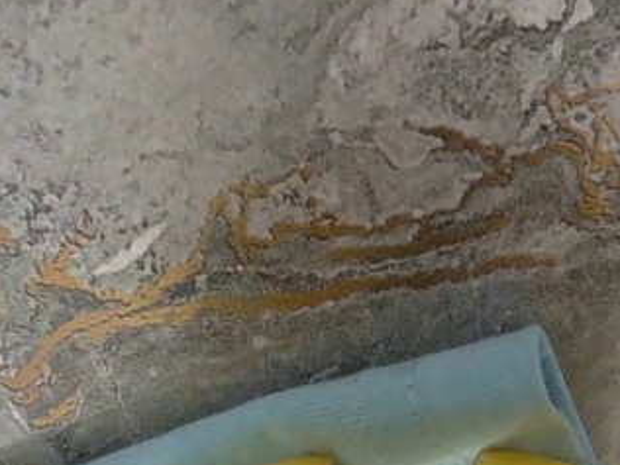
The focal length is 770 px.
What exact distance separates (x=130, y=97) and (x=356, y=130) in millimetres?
24

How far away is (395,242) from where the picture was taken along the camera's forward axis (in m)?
0.084

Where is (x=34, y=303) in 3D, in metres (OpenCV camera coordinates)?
(-0.031, 0.008, 0.093)

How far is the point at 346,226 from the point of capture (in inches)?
3.30

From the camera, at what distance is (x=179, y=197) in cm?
8.6

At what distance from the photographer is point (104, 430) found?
9.9 centimetres

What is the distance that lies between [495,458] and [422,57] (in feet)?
0.149

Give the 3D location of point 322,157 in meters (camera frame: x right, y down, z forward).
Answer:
(0.002, -0.008, 0.081)

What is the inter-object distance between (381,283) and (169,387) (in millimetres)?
29

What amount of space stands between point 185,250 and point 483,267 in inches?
1.31

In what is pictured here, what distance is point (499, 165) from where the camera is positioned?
79 millimetres

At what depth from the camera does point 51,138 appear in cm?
8.5

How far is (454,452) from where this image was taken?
0.283ft

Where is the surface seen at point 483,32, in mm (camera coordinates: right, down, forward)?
(17, -20, 74)

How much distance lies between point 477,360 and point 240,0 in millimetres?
45

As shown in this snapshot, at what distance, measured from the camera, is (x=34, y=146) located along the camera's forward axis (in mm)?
86

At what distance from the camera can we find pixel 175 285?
0.090m
